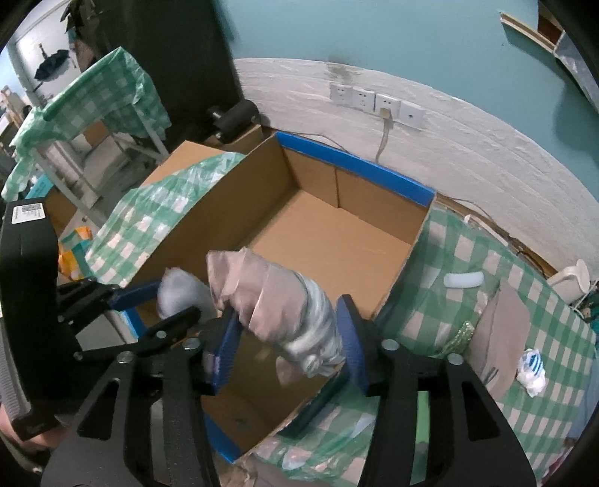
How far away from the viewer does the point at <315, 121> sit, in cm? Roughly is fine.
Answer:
Estimated at 86 centimeters.
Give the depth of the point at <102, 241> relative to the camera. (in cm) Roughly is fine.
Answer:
Maybe 40 centimeters.
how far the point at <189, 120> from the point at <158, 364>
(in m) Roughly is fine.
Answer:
The distance is about 1.04 meters.
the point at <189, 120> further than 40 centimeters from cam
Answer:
yes
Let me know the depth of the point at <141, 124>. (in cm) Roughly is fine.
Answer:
It's roughly 58 centimeters from the lens.
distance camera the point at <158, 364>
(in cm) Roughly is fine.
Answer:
Looks like 7 centimeters.
